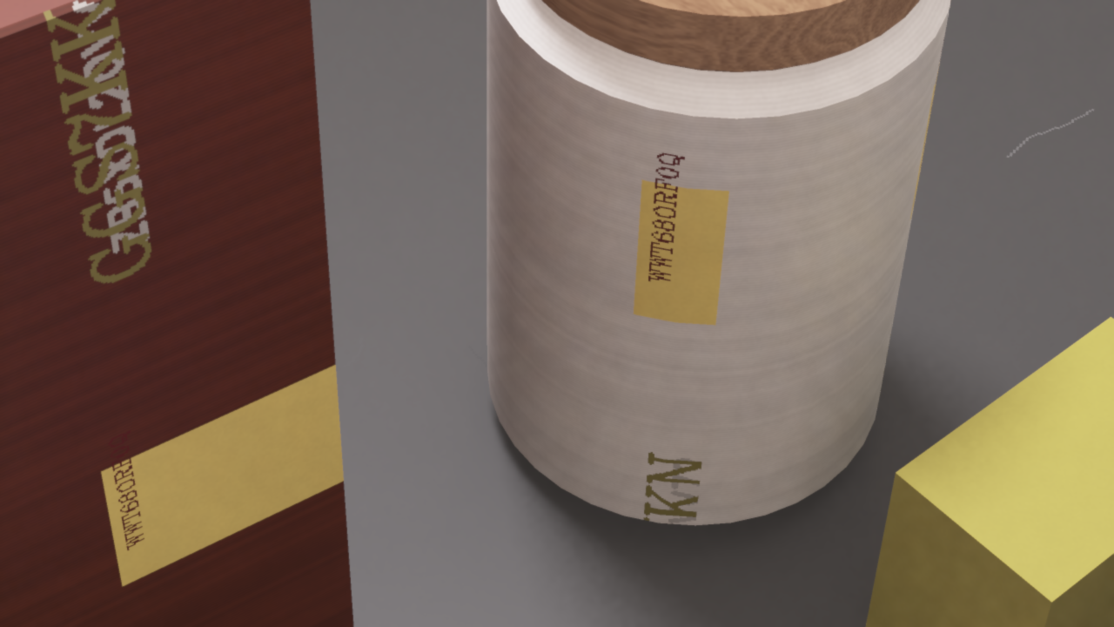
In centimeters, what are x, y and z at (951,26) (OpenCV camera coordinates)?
(9.0, -6.6, 56.2)

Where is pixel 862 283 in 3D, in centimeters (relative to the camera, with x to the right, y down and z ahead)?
(5.3, -0.5, 42.3)

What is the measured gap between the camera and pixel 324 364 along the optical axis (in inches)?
14.87

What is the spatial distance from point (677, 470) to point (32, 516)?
129mm

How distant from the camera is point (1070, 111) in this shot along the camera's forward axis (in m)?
0.543

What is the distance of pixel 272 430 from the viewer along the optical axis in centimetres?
38.1

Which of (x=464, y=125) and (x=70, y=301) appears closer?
(x=70, y=301)

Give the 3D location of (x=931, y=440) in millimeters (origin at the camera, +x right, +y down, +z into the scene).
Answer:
(73, 25, 479)

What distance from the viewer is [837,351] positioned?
432mm

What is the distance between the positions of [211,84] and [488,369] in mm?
159

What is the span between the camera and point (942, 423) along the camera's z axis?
0.482 meters

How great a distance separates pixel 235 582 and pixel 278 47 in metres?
0.110

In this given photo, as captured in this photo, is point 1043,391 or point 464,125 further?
point 464,125

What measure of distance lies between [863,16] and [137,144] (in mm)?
117

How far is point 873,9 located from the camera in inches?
14.85

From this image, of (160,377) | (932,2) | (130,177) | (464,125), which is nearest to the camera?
(130,177)

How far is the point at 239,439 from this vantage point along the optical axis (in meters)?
0.378

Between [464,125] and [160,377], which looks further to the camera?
[464,125]

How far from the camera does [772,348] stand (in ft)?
1.385

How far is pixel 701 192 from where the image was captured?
392mm

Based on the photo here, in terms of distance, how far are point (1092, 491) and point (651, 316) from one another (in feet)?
0.262

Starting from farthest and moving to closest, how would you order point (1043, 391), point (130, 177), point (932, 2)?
point (1043, 391), point (932, 2), point (130, 177)
